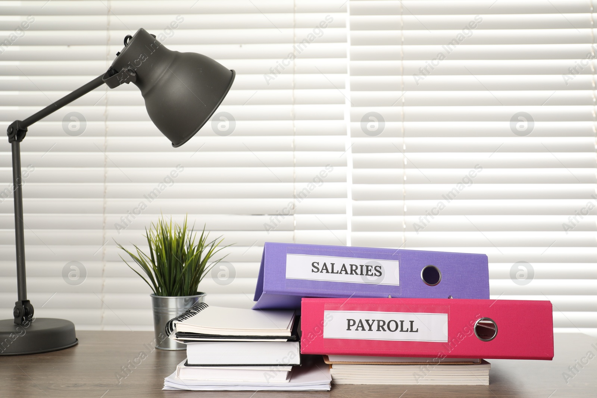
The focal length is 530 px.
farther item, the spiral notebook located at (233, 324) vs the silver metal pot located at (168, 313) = silver metal pot
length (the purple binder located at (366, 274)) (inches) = 11.9
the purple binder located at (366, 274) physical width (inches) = 2.5
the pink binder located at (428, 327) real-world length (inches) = 12.0
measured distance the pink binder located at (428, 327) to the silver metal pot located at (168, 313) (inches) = 16.3
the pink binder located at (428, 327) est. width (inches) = 2.7
